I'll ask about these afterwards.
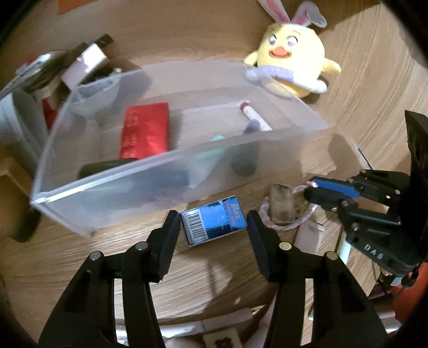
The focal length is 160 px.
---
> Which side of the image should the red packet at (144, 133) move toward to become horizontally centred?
Right.
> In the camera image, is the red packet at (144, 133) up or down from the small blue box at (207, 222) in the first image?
Up.
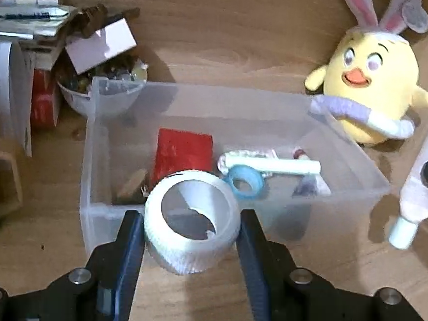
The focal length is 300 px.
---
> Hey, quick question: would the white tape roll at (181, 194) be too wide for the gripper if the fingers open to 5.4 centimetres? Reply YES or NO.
NO.
